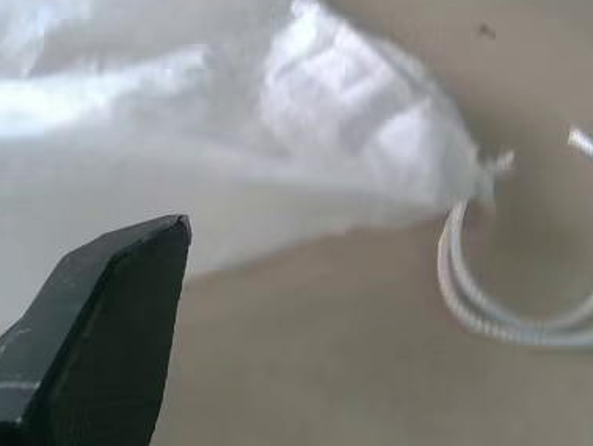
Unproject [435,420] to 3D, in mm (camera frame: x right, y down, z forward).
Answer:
(29, 41, 129)

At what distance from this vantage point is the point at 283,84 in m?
0.170

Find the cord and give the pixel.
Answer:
(538, 333)

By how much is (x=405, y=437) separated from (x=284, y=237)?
0.186 feet

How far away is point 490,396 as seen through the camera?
0.435 ft

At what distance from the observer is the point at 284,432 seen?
0.411ft

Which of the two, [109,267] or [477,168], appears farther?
[477,168]

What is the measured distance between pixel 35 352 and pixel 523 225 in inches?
5.33

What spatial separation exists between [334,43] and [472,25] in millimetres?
86

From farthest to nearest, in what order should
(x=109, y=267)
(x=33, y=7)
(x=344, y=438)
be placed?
1. (x=33, y=7)
2. (x=344, y=438)
3. (x=109, y=267)

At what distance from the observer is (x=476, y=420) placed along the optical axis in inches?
5.08

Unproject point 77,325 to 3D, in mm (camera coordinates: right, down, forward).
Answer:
(-23, 11, 66)

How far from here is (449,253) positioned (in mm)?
158

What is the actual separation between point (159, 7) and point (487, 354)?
133 millimetres

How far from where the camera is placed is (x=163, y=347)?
91 mm

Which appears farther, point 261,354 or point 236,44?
point 236,44

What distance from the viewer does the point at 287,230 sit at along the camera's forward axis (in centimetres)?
15.8

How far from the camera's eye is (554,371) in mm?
137
